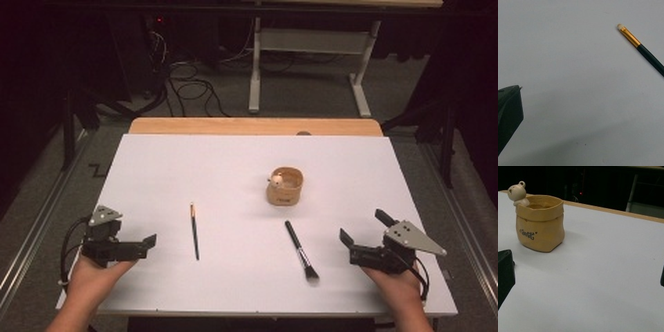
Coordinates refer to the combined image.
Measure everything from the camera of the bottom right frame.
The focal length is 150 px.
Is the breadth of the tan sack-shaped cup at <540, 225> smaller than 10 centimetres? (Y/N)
Y
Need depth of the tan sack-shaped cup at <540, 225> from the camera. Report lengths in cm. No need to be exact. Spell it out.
twenty-three centimetres
